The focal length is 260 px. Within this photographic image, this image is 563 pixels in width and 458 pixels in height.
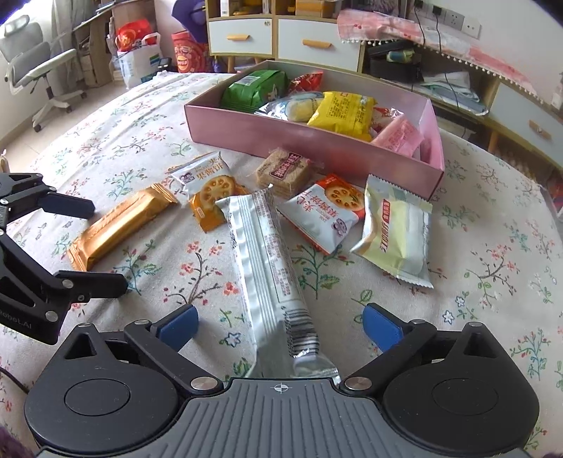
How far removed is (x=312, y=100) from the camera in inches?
10.36

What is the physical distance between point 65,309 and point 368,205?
8.46 inches

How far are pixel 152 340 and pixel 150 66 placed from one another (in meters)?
1.96

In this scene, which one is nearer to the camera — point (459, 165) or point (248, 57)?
point (459, 165)

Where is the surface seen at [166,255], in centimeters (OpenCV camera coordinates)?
(-8.3, 0.9, 17.6)

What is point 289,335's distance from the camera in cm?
12.3

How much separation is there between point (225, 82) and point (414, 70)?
2.910ft

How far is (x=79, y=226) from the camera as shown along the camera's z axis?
19.2 centimetres

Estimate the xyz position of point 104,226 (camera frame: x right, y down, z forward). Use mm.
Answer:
(-144, -14, 178)

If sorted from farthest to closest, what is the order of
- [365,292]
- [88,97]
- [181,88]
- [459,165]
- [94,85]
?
[94,85]
[88,97]
[181,88]
[459,165]
[365,292]

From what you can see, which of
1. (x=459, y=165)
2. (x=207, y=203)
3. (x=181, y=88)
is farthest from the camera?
(x=181, y=88)

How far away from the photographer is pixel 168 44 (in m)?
1.26

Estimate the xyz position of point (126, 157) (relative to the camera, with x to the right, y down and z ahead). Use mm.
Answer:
(-181, -100, 255)

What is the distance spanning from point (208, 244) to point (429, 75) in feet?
3.56

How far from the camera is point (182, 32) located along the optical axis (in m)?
1.07

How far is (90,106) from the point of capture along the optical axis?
1332mm

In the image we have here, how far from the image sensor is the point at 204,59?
46.73 inches

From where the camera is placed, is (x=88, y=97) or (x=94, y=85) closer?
(x=88, y=97)

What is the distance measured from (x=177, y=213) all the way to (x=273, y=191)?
0.08 metres

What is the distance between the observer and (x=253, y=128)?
22.3 cm

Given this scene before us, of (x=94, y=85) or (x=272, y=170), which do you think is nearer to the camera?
(x=272, y=170)

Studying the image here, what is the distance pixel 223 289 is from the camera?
16.3 cm

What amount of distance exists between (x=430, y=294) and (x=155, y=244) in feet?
0.67
